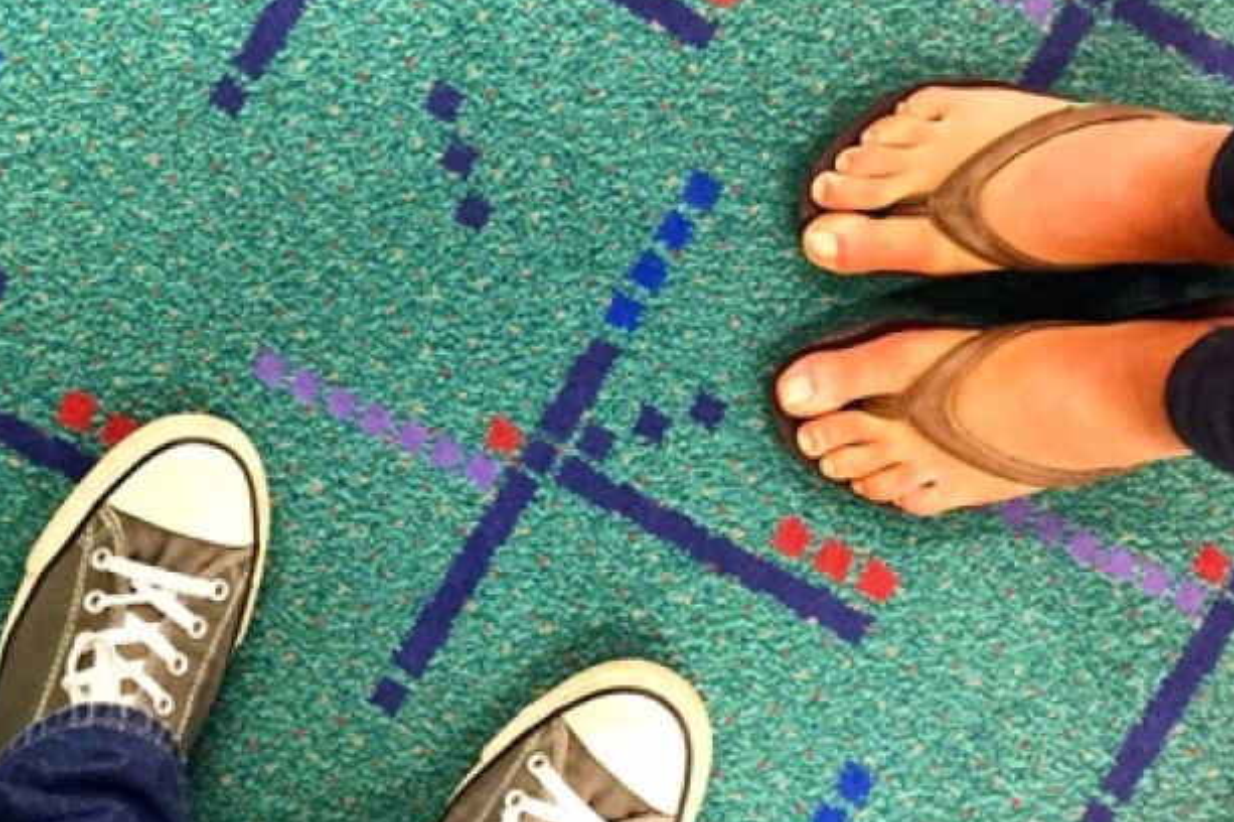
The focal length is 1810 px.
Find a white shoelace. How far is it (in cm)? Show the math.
Position in the image: (135, 631)
Edges: (87, 702), (178, 573)
Apparent size = sqrt((178 - 87)**2 + (702 - 573)**2) = 158 px
Real size ~ 6.9 cm
Depth = focal length * real size / apparent size = 1810 * 6.9 / 158 = 79.0 cm
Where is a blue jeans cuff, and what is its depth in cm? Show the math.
Position in the image: (95, 722)
Edges: (7, 746), (170, 728)
Apparent size = sqrt((170 - 7)**2 + (746 - 728)**2) = 164 px
Real size ~ 7.0 cm
Depth = focal length * real size / apparent size = 1810 * 7.0 / 164 = 77.3 cm
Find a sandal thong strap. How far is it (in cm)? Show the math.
Position in the image: (951, 430)
Edges: (918, 377), (1100, 480)
Apparent size = sqrt((1100 - 918)**2 + (480 - 377)**2) = 209 px
Real size ~ 8.8 cm
Depth = focal length * real size / apparent size = 1810 * 8.8 / 209 = 76.2 cm
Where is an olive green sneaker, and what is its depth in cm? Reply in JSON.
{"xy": [139, 585], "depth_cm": 79.9}
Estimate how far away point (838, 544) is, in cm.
80.5
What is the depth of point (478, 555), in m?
0.798
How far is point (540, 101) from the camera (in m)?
0.792
